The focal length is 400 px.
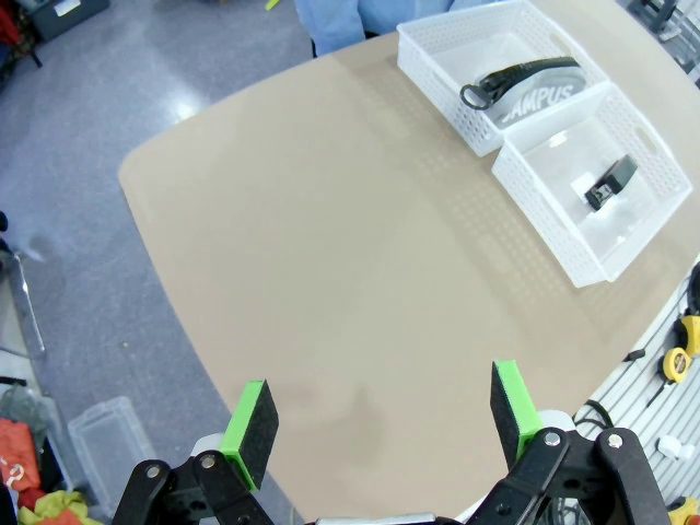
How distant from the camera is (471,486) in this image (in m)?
0.381

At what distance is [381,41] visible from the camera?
1.826 ft

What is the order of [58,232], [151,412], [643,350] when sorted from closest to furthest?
[643,350], [151,412], [58,232]

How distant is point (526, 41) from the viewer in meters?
0.580

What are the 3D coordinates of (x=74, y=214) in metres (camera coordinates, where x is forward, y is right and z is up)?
(1.373, -1.164, 0.228)

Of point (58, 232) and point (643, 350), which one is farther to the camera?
point (58, 232)

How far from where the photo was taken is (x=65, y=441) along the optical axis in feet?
3.454

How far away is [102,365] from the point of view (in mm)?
1214

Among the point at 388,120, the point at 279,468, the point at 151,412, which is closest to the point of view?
the point at 279,468

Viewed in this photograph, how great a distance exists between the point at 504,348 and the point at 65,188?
1798mm

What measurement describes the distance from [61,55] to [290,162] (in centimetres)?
231.9

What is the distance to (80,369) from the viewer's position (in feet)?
3.933

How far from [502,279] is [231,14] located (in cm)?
208.2

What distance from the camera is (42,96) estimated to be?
5.085 feet

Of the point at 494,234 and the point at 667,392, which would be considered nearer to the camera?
the point at 494,234

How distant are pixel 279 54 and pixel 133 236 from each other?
1.079 metres

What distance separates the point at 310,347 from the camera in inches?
16.42

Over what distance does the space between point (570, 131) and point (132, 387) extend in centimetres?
144.3

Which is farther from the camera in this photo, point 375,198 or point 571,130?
point 571,130

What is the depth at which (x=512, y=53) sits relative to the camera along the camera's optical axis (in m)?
0.574

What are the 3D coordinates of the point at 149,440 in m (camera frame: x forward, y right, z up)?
(1.153, -0.697, -0.587)

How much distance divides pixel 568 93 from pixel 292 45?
158.9cm

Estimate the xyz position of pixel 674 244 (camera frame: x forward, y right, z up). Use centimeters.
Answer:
(49.7, 52.7, 4.0)
